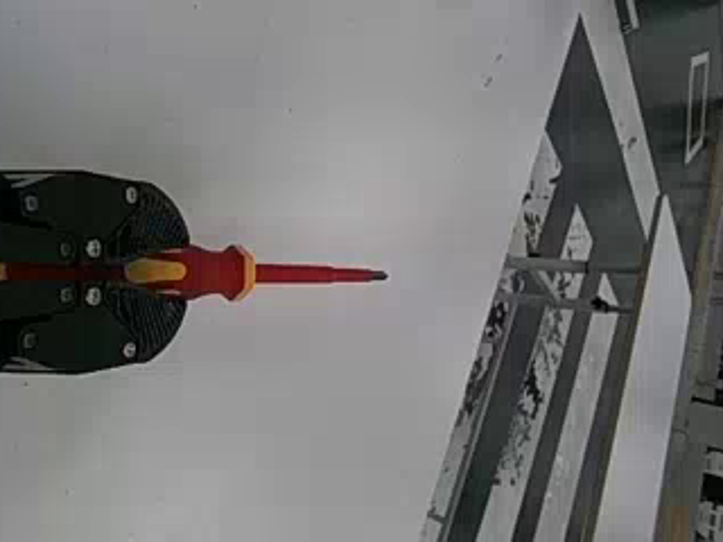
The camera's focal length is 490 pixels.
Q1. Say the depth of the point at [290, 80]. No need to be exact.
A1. around 12 inches

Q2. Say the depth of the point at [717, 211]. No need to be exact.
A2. around 261 inches

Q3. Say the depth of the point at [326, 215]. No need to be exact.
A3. around 14 inches

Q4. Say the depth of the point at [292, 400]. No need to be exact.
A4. around 13 inches

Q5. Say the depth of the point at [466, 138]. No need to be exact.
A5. around 19 inches

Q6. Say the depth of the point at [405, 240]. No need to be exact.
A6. around 16 inches

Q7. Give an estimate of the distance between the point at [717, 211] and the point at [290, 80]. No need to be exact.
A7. around 313 inches

